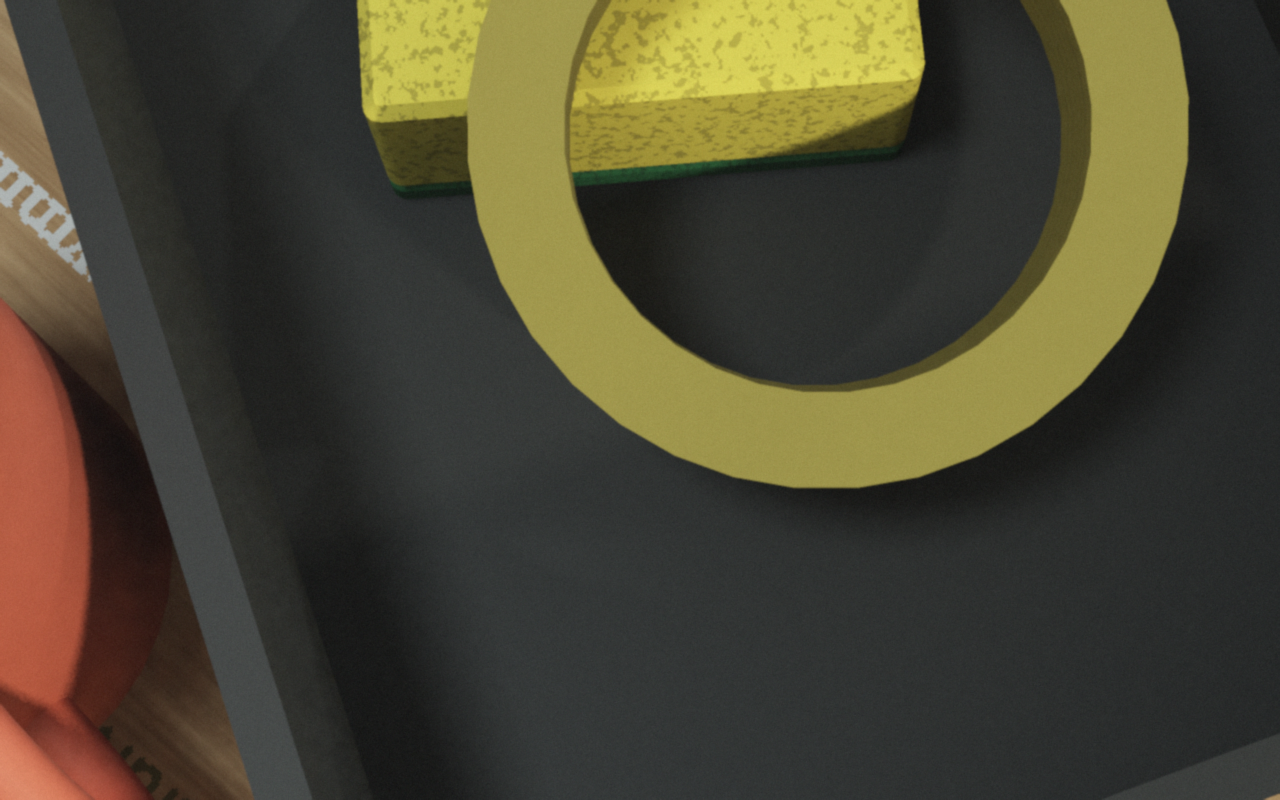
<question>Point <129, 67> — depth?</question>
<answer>The camera is 38.5 cm from point <129, 67>.</answer>
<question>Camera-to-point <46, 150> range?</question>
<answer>I'd estimate 39.4 cm.</answer>
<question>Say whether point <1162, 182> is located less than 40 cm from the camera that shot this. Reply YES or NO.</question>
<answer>YES</answer>
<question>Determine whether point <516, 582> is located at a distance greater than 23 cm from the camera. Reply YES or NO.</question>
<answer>YES</answer>
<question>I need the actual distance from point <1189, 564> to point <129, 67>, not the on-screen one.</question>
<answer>That's roughly 19.5 cm.</answer>
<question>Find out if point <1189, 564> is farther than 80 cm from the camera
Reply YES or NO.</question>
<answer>NO</answer>
